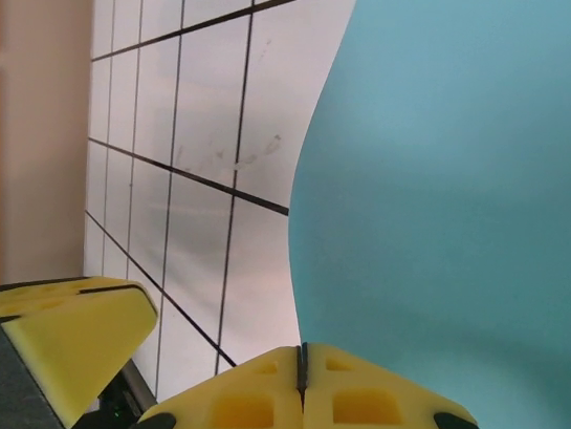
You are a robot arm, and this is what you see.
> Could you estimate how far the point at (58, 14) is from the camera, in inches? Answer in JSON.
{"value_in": 21.4}
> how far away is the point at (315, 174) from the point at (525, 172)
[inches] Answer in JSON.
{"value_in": 3.5}
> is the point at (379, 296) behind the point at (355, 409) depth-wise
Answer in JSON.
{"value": true}
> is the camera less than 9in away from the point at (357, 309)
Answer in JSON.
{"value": true}
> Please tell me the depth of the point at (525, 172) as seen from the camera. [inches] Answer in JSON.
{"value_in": 4.3}
